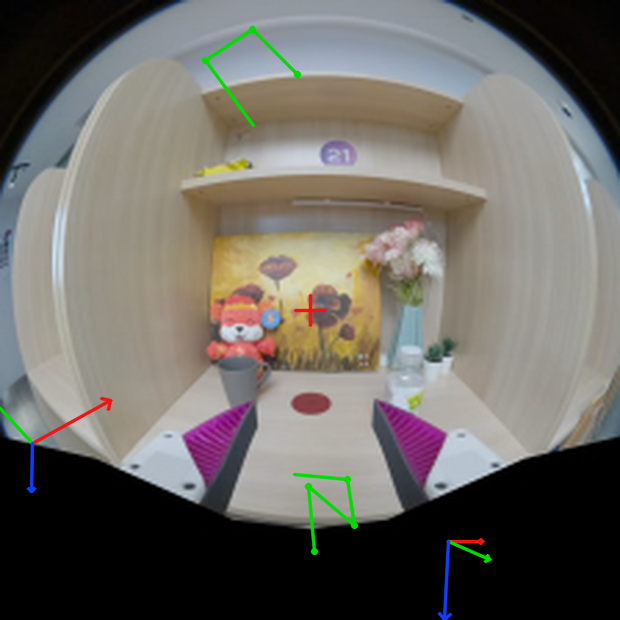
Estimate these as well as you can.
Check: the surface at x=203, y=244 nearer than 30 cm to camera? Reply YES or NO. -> NO
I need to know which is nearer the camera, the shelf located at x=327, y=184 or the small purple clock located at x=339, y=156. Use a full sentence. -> Of the shelf located at x=327, y=184 and the small purple clock located at x=339, y=156, the lower depth value goes to the shelf.
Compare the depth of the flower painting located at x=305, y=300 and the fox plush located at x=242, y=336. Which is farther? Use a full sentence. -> Between the fox plush located at x=242, y=336 and the flower painting located at x=305, y=300, the one that lies farther from the camera is the flower painting.
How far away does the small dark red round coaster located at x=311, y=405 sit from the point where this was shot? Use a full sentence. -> Measured from the camera, the small dark red round coaster located at x=311, y=405 is 51.3 cm away.
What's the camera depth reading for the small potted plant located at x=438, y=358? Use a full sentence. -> The photo places the small potted plant located at x=438, y=358 at a depth of 59.4 cm.
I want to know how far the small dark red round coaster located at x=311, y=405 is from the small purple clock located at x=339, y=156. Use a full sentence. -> The distance separating the small dark red round coaster located at x=311, y=405 and the small purple clock located at x=339, y=156 is roughly 69.4 cm.
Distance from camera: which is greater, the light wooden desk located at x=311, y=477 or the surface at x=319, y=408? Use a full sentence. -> Ranking the light wooden desk located at x=311, y=477 and the surface at x=319, y=408 by depth, the farther comes out as the surface at x=319, y=408.
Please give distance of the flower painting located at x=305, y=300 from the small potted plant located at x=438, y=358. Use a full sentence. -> Measured point to point, the flower painting located at x=305, y=300 and the small potted plant located at x=438, y=358 are 41.0 cm apart.
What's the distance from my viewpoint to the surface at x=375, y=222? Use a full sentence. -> The surface at x=375, y=222 lies at roughly 69.9 cm from the camera.
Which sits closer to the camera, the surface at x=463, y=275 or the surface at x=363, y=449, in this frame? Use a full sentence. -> In this photo, of the surface at x=463, y=275 and the surface at x=363, y=449, the one closer to the camera is the surface at x=363, y=449.
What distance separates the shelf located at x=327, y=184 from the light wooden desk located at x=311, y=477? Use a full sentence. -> Between the shelf located at x=327, y=184 and the light wooden desk located at x=311, y=477, the distance is 59.7 cm.
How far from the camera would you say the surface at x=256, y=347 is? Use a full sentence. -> Measured from the camera, the surface at x=256, y=347 is 62.3 cm away.
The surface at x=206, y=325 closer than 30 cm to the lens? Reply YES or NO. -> NO
